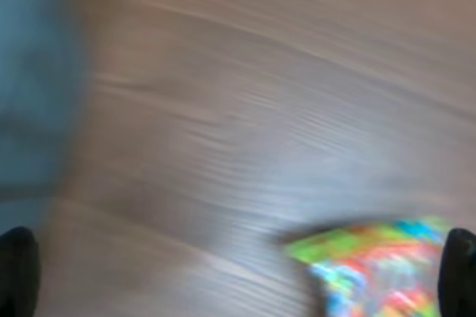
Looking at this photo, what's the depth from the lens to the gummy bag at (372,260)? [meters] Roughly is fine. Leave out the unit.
0.37
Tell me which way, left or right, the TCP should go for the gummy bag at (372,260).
right
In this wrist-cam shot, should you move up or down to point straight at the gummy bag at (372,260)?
down
